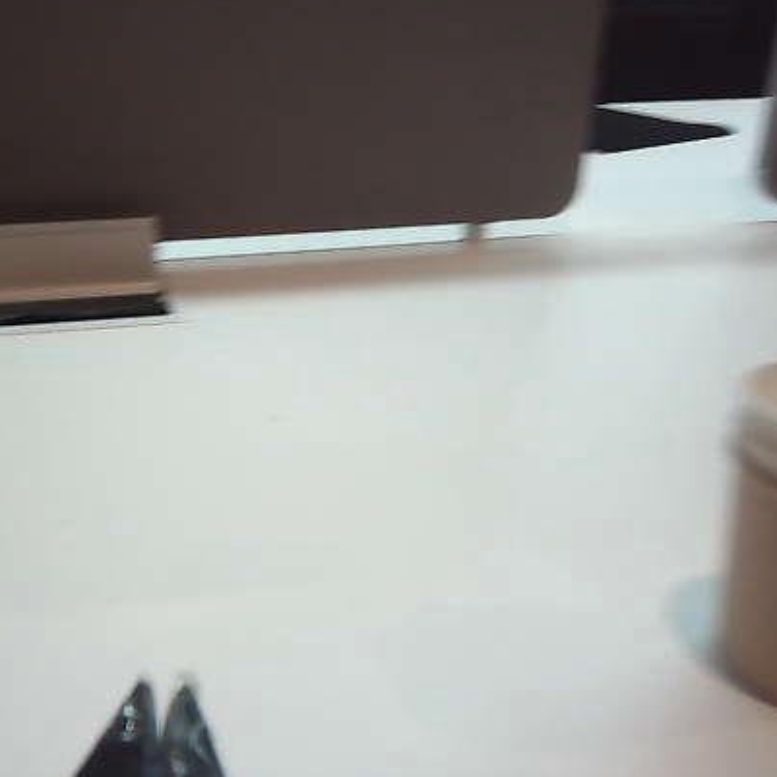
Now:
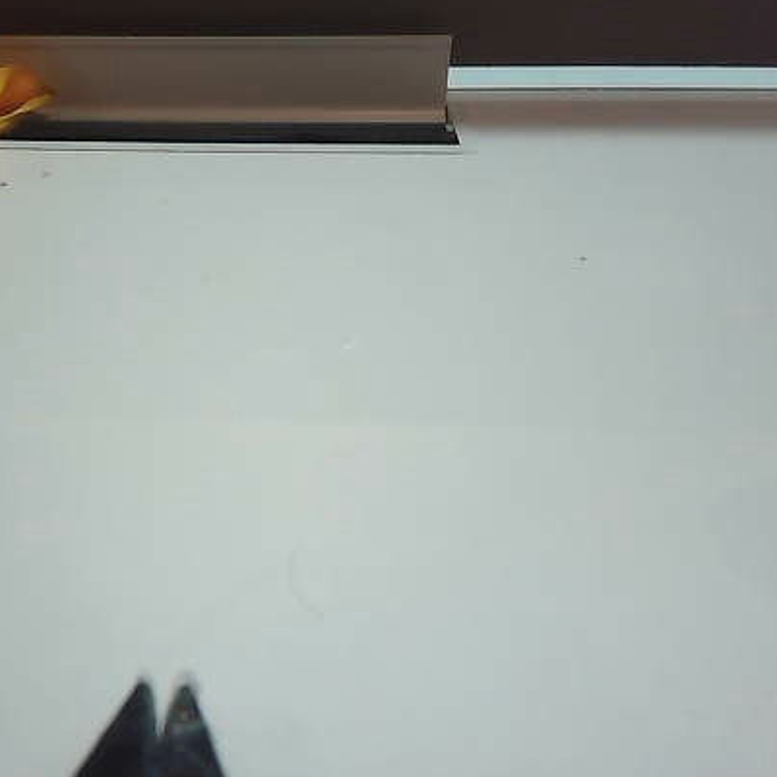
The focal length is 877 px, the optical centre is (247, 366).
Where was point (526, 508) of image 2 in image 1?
[215, 671]
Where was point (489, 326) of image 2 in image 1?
[190, 493]
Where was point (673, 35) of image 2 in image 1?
[342, 205]
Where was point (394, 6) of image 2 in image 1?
[101, 193]
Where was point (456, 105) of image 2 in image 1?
[165, 276]
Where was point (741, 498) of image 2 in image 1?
[390, 629]
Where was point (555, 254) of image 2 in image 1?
[249, 415]
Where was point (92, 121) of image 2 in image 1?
out of view
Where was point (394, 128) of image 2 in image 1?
[112, 302]
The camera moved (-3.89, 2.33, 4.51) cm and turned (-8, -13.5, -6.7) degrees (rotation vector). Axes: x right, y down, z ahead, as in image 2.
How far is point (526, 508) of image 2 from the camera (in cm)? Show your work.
In image 1: (215, 671)
Lens distortion: small
Without the rotation = (215, 671) rotated by (8, 13.5, 6.7) degrees = (393, 549)
Parallax in x = 393 - 526 = -133 px
Pixels from centre = 393 - 247 = 146 px
Depth = (focal length · move right - pixels from centre · move ahead) / parallax = (877 · (-3.89) - 146 · 4.51) / (-133) = (-3411.53 - 658.46) / (-133) = -4069.99 / (-133) = 30.6 cm
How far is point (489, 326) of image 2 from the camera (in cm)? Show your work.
In image 1: (190, 493)
Lens distortion: small
Without the rotation = (190, 493) rotated by (8, 13.5, 6.7) degrees = (390, 375)
Parallax in x = 390 - 489 = -99 px
Pixels from centre = 390 - 247 = 143 px
Depth = (focal length · move right - pixels from centre · move ahead) / parallax = (877 · (-3.89) - 143 · 4.51) / (-99) = (-3411.53 - 644.93) / (-99) = -4056.46 / (-99) = 41.0 cm
